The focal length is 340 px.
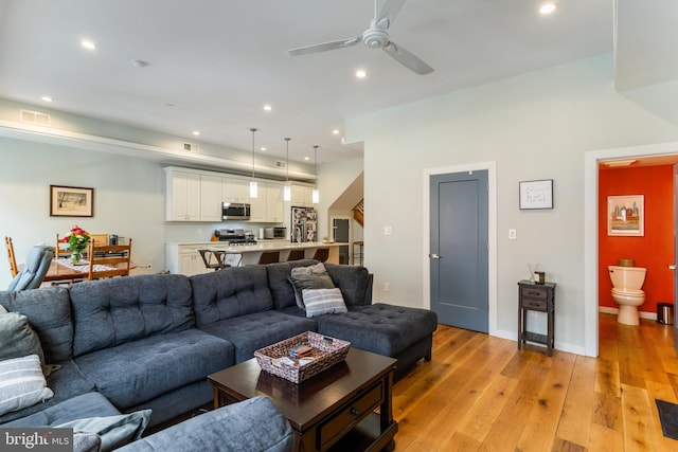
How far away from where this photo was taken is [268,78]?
396 cm

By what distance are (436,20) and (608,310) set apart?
15.4 ft

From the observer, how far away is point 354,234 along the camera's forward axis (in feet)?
32.0

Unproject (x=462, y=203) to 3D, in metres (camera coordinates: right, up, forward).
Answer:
(1.57, 0.28, 4.34)

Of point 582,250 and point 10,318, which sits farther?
point 582,250

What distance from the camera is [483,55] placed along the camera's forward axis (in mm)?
3418

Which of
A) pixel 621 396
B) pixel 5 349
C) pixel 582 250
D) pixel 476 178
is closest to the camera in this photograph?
pixel 5 349

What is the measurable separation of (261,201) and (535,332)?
618 cm

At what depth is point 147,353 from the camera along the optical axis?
2.18 m

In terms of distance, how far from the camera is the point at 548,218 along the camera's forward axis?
3729 millimetres

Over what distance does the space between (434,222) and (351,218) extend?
4984 millimetres

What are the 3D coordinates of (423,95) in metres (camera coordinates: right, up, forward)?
(1.11, 1.72, 4.48)

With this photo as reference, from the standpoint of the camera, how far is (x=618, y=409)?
7.97 feet

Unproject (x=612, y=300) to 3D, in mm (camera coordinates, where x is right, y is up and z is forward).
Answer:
(3911, -1059, 4859)

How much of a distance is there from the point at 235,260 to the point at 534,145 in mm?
4390

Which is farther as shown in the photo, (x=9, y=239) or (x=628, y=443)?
(x=9, y=239)

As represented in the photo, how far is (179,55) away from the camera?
339 centimetres

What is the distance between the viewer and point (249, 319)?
2.99 metres

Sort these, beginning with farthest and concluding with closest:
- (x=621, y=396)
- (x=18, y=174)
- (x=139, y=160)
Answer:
(x=139, y=160) > (x=18, y=174) > (x=621, y=396)

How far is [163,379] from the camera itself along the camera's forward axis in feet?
6.61

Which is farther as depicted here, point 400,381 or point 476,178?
point 476,178

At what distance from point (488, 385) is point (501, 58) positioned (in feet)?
10.3

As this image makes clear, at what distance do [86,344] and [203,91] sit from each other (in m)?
3.26
